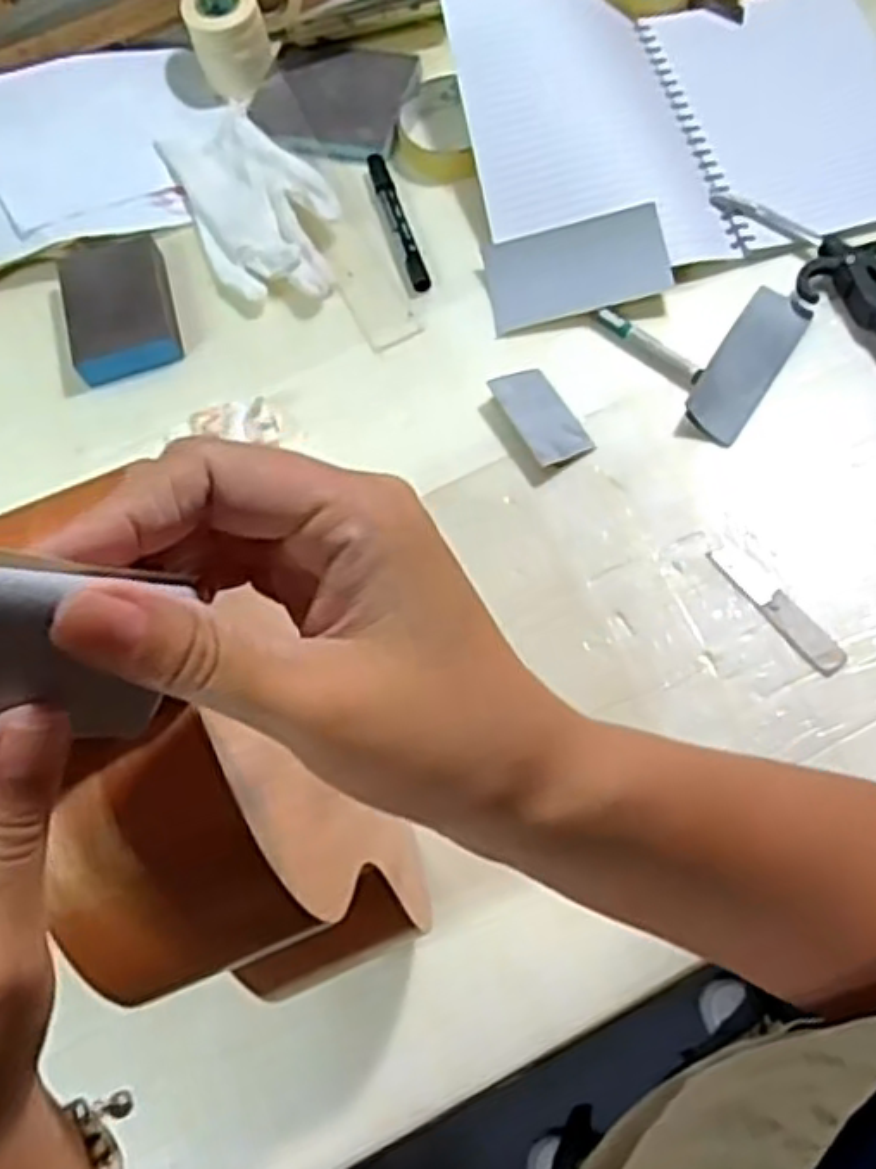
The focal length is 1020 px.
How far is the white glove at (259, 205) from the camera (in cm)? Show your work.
Opposite edges: (224, 107), (312, 297)
Physical size ≈ 15.4 cm
Size in the image = √((312 - 224)² + (297 - 107)²) = 209 px
Depth = focal length · physical size / size in the image = 1020 · 15.4 / 209 = 75.2 cm
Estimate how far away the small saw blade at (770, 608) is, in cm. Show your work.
Opposite edges: (720, 546), (839, 671)
Physical size ≈ 10.4 cm
Size in the image = √((839 - 720)² + (671 - 546)²) = 173 px
Depth = focal length · physical size / size in the image = 1020 · 10.4 / 173 = 61.3 cm
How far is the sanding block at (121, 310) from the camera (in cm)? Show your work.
Opposite edges: (94, 239), (125, 379)
Physical size ≈ 10.0 cm
Size in the image = √((125 - 94)² + (379 - 239)²) = 143 px
Depth = focal length · physical size / size in the image = 1020 · 10.0 / 143 = 71.3 cm
